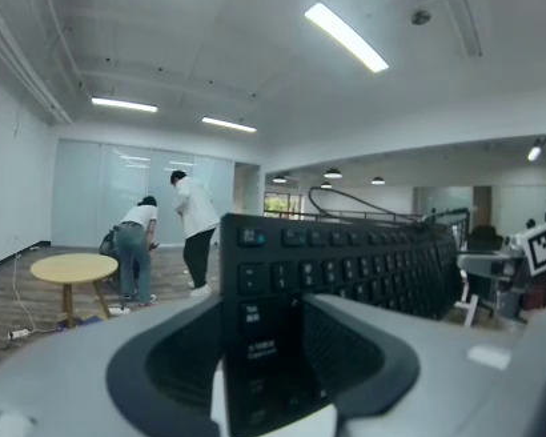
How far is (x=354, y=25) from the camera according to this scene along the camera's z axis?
1778 mm

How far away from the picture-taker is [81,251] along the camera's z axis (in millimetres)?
2958

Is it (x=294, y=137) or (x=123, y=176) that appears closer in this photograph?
(x=123, y=176)

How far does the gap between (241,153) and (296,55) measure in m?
2.816

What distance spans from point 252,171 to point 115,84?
3960mm

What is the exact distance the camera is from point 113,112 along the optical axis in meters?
3.154

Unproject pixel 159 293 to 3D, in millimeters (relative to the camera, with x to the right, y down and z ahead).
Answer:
(-1298, 892, 2073)

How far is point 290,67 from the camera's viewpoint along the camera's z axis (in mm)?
2952

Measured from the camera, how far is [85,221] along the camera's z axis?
3.073 m

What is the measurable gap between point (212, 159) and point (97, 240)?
311.2 centimetres

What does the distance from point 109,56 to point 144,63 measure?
61.1 cm

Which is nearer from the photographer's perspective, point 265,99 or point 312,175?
point 265,99

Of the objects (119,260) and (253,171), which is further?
(253,171)

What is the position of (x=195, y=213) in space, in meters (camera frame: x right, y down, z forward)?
(-0.827, -0.044, 2.054)

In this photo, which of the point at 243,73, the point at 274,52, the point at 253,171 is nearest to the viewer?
the point at 274,52

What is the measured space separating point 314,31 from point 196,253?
10.692 feet

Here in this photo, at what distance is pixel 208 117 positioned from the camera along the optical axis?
3388 millimetres

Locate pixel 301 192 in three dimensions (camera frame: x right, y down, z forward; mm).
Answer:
(901, -809, 6265)

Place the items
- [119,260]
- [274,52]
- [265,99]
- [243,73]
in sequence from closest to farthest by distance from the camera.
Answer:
[119,260] → [274,52] → [243,73] → [265,99]

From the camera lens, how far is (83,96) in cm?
268.7

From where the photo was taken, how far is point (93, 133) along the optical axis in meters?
2.982

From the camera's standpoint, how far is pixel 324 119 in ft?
12.544

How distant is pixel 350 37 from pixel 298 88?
235.2cm
